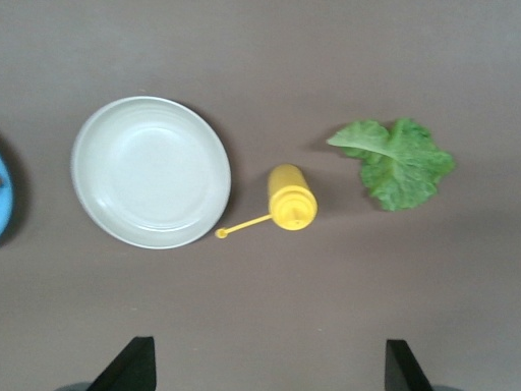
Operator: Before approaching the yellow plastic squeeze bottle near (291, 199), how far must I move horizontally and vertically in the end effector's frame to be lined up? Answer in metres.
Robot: right by 0.005 m and up by 0.039 m
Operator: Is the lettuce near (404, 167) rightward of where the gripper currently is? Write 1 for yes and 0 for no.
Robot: 1
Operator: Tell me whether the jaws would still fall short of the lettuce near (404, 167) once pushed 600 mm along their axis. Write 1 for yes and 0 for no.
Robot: 0
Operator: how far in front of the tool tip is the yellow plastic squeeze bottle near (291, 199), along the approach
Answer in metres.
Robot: 0.233 m
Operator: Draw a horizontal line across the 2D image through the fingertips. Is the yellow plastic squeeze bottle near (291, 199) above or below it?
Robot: above
